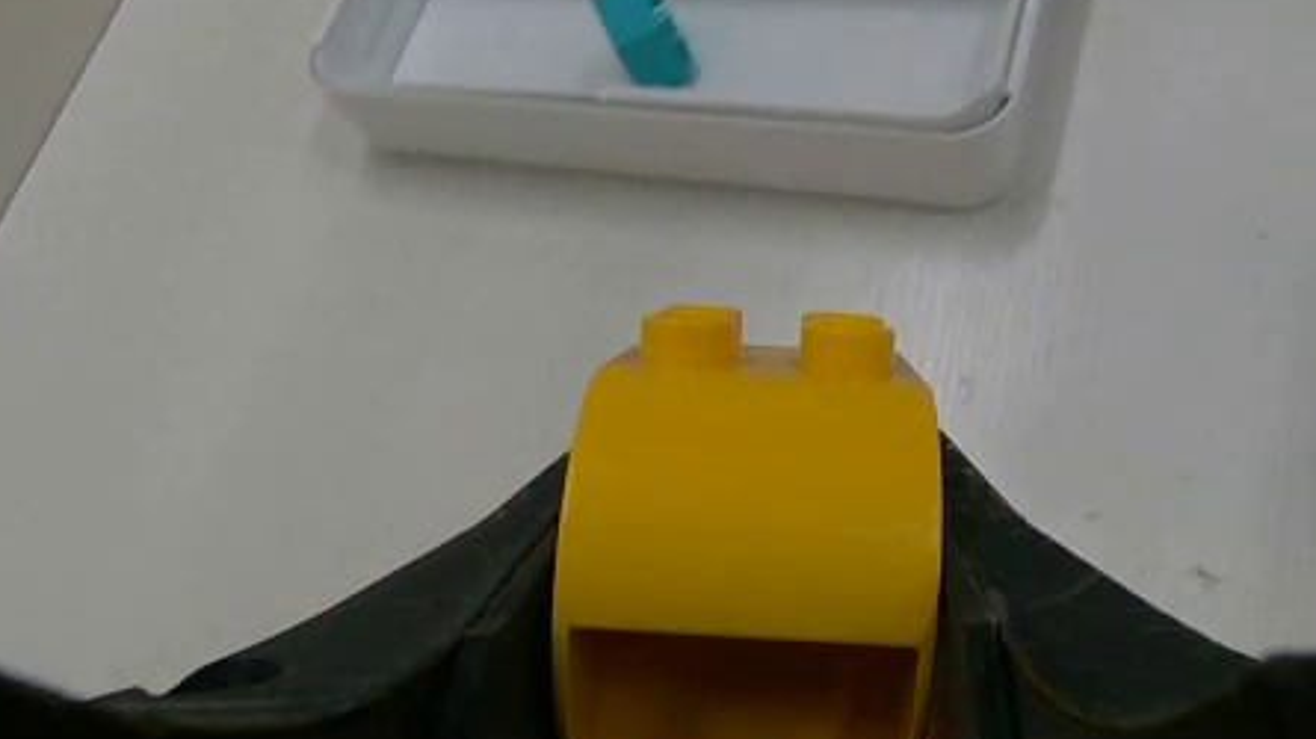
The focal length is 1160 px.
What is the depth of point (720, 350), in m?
0.116
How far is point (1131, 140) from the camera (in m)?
0.382
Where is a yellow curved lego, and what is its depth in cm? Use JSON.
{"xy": [746, 583], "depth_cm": 9.4}
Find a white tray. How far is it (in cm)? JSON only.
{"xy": [876, 51], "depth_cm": 41.2}
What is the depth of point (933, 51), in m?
0.406
